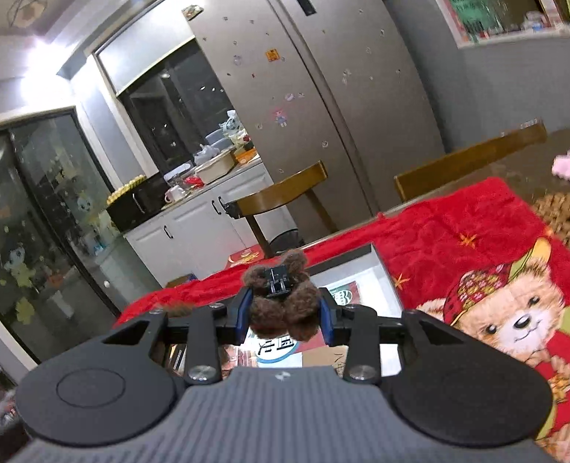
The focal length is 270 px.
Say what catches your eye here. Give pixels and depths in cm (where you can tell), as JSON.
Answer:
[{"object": "box", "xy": [383, 273]}, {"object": "fuzzy clip", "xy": [283, 307], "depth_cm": 13.0}]

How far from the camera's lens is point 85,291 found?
1.593 metres

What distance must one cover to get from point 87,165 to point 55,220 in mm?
710

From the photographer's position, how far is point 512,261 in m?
0.245

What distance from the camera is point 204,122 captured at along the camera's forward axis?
2055 millimetres

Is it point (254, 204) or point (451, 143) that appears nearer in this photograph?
point (254, 204)

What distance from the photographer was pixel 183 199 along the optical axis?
1.856m

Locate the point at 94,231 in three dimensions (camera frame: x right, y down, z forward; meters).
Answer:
(-1.557, 0.008, 1.865)

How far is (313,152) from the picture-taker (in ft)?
4.309

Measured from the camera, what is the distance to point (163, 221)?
75.60 inches

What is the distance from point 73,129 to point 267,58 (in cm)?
200.6

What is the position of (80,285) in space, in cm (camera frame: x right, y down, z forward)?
(-148.7, 40.0, 156.8)

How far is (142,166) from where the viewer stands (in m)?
2.135

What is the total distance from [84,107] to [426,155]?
2.819m

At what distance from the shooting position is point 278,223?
74.29 inches

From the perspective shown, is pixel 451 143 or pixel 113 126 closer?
pixel 451 143

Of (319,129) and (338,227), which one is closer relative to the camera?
(319,129)

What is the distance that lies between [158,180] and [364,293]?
6.974 ft
